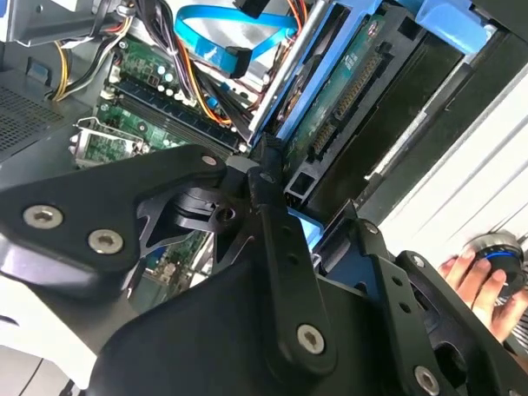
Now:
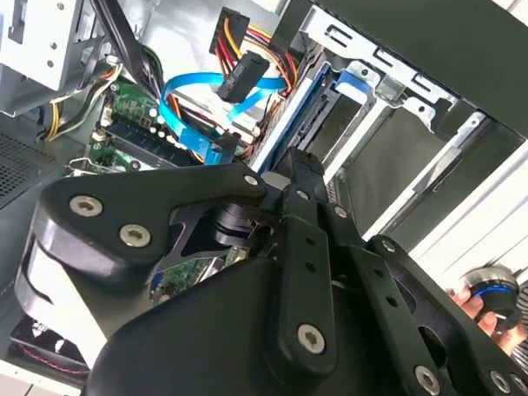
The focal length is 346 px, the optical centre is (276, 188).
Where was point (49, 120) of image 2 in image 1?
[57, 80]
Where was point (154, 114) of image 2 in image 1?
[162, 71]
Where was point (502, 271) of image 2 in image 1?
[506, 237]
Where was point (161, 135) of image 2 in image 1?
[169, 93]
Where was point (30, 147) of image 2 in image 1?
[38, 105]
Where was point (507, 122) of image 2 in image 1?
[519, 32]
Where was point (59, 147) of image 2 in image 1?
[67, 107]
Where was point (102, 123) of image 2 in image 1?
[111, 80]
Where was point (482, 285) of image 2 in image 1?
[487, 250]
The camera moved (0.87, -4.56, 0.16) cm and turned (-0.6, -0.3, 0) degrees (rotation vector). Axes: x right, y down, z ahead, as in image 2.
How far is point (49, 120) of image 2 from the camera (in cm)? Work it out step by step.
Match in image 1: (57, 80)
Lens distortion: small
With the camera's turn undone = (57, 80) rotated by (0.6, 0.3, 0) degrees = (59, 76)
Disparity in y = 76 - 120 = -44 px
Pixels from centre = 76 - 188 = -112 px
Depth = (focal length · move down - pixels from centre · move ahead) / disparity = (346 · (-4.56) - (-112) · 0.16) / (-44) = (-1577.76 - (-17.92)) / (-44) = -1559.84 / (-44) = 35.5 cm
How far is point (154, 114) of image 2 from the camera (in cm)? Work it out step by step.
Match in image 1: (162, 71)
Lens distortion: small
With the camera's turn undone = (162, 71) rotated by (0.6, 0.3, 0) degrees = (164, 67)
Disparity in y = 67 - 114 = -47 px
Pixels from centre = 67 - 188 = -121 px
Depth = (focal length · move down - pixels from centre · move ahead) / disparity = (346 · (-4.56) - (-121) · 0.16) / (-47) = (-1577.76 - (-19.36)) / (-47) = -1558.4 / (-47) = 33.2 cm
